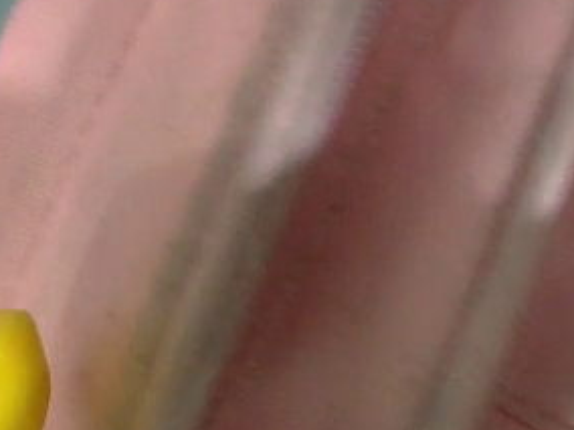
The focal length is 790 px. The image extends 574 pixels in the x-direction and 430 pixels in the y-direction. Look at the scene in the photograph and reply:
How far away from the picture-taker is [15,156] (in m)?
0.12

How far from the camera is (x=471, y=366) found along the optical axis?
0.340ft

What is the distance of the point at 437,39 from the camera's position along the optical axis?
0.352 feet

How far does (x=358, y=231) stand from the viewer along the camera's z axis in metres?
0.11

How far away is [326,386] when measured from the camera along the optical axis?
113 mm

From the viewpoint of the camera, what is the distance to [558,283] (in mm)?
114

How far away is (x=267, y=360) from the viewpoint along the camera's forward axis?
116 millimetres
